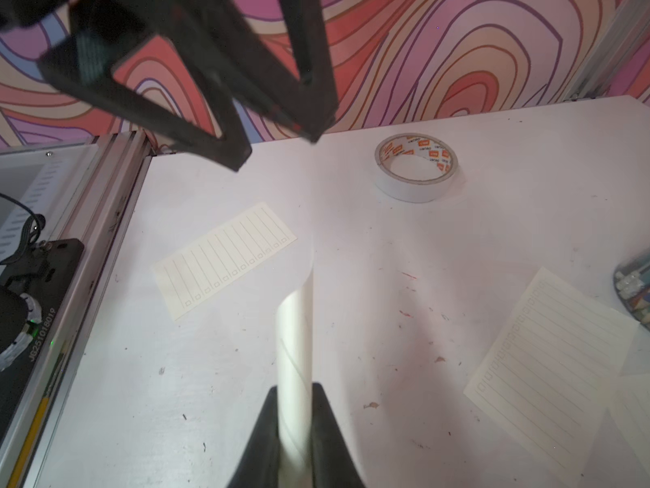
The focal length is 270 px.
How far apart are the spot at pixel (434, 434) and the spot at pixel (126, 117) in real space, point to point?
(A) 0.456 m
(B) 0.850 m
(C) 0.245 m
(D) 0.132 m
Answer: (C) 0.245 m
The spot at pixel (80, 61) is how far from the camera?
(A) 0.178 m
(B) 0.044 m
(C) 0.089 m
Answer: (C) 0.089 m
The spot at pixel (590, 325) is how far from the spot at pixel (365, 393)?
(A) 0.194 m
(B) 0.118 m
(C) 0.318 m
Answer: (A) 0.194 m
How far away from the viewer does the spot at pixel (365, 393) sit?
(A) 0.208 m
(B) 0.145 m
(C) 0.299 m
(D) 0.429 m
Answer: (A) 0.208 m
